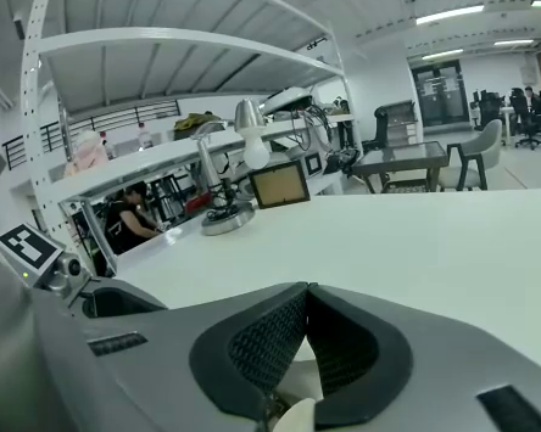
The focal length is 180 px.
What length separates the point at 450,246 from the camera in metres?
0.155

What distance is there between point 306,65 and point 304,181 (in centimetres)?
104.3

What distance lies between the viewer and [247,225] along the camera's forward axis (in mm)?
451

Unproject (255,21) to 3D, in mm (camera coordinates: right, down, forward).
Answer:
(-185, -1308, 869)

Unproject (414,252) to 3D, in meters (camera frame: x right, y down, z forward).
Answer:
(0.170, 0.050, 0.179)

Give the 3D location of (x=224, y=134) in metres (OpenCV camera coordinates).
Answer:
(-0.175, -0.290, 0.634)

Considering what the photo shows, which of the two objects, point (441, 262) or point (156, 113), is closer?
point (441, 262)

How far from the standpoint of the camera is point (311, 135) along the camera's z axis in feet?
3.294

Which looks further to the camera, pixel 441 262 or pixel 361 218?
pixel 361 218

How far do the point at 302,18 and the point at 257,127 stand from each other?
1.403 metres

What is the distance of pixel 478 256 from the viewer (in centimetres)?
12.2

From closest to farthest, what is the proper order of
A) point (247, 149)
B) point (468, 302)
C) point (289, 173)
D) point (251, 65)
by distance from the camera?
point (468, 302) < point (247, 149) < point (289, 173) < point (251, 65)

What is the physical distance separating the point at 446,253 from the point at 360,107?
206.53 inches

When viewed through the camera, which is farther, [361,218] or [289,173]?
[289,173]

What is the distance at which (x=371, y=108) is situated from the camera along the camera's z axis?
12.414 ft

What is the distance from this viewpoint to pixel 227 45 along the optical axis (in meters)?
0.584

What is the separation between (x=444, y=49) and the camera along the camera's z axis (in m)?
2.066

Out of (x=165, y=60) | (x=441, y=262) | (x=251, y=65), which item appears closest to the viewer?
(x=441, y=262)

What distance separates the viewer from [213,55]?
2.228ft

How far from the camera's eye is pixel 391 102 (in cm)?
338.1

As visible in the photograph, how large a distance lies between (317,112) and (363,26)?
3364mm

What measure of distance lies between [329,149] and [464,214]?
919 mm

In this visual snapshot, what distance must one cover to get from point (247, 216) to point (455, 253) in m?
0.423
